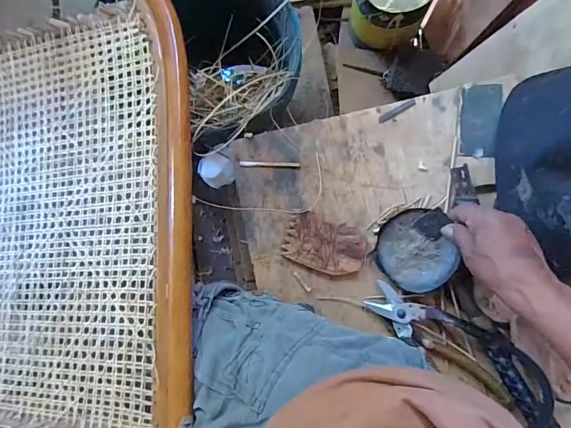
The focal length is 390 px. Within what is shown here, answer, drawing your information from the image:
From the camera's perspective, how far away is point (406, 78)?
851mm

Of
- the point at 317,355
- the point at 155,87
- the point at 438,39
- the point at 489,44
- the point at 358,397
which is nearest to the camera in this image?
the point at 358,397

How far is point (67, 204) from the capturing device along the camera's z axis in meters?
0.50

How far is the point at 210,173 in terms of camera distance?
22.73 inches

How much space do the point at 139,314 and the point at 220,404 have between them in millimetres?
135

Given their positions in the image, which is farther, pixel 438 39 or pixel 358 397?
pixel 438 39

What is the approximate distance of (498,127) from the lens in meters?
0.50

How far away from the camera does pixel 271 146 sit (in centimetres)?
53.6

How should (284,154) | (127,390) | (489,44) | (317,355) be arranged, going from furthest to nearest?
(489,44)
(284,154)
(127,390)
(317,355)

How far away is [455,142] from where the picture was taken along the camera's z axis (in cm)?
51.5

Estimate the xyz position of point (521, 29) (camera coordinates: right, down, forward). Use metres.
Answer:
(0.327, -0.257, 0.546)

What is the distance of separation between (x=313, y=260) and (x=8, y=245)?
16.33 inches

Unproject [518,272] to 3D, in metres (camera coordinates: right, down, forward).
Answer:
(0.209, 0.052, 0.354)

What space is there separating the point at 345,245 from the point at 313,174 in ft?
0.34

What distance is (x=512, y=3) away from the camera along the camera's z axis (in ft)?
2.31

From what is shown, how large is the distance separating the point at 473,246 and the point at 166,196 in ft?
1.09

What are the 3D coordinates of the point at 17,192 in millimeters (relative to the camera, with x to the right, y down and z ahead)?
(-367, -30, 533)

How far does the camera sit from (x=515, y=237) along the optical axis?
1.215 feet

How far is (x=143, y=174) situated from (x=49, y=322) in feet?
0.72

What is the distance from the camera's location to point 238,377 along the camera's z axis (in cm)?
38.3

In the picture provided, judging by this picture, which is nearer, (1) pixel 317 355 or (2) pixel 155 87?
(1) pixel 317 355

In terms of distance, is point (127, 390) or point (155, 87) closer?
point (127, 390)

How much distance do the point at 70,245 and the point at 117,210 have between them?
8.0 centimetres
